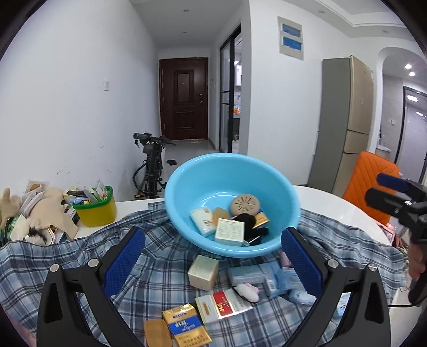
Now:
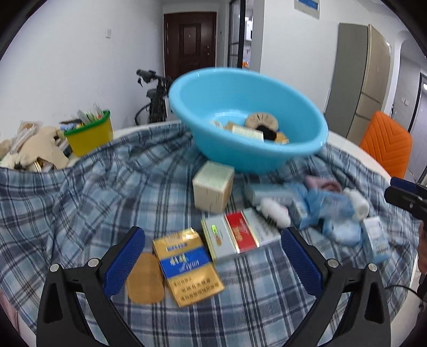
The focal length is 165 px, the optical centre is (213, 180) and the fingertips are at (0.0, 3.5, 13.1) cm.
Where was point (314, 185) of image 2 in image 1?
[285, 262]
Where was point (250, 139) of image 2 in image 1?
[229, 244]
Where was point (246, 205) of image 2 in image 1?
[229, 283]
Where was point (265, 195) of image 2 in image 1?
[241, 278]
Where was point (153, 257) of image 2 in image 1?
[163, 321]
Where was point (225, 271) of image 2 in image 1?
[213, 329]
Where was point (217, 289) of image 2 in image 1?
[207, 341]
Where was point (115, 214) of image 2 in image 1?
[132, 292]
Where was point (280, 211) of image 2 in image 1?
[251, 292]
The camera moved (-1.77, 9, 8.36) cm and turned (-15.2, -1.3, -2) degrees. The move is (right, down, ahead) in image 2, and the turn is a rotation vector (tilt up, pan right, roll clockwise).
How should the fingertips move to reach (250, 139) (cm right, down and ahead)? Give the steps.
Same point in image 1: (229, 244)
Lens distortion: too large to triangulate
Depth by eye ≈ 18.9 cm
Right of the camera ≈ 4.4 cm
Down from the camera ≈ -4.9 cm
From the fingertips = (right, down, depth) − fingertips = (4.4, -4.9, 18.9) − (0.0, 3.5, 13.1) = (4.4, -8.4, 5.8) cm
Between the fingers? no
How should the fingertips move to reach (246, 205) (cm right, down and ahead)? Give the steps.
Same point in image 1: (229, 283)
Lens distortion: too large to triangulate
Depth by eye ≈ 24.9 cm
Right of the camera = (x − centre x) × depth / focal length = (246 − 213) × 24.9 / 165 = 5.0 cm
Down from the camera = (y − centre y) × depth / focal length = (205 − 180) × 24.9 / 165 = 3.8 cm
From the fingertips = (right, down, depth) − fingertips = (5.0, 3.8, 24.9) − (0.0, 3.5, 13.1) = (5.0, 0.3, 11.8) cm
Between the fingers? no
